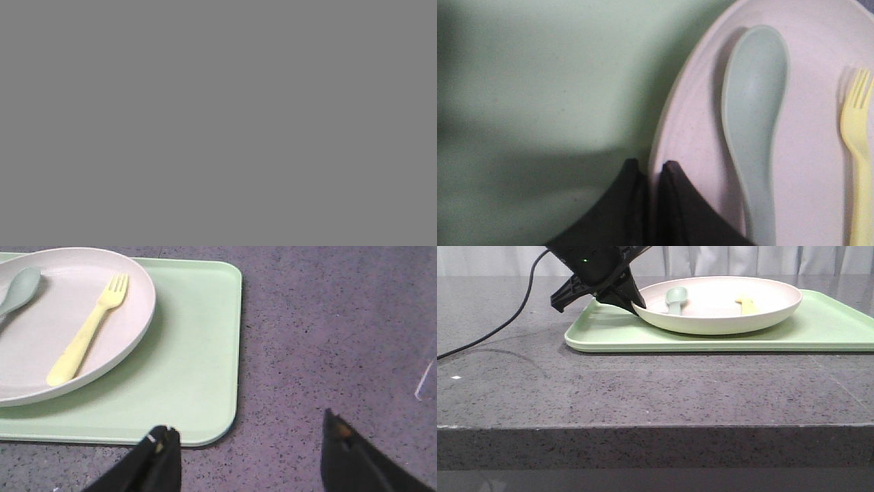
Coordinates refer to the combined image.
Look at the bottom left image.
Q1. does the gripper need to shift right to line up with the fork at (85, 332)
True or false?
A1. False.

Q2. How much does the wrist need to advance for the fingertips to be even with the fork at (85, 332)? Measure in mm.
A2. About 271 millimeters, forward only.

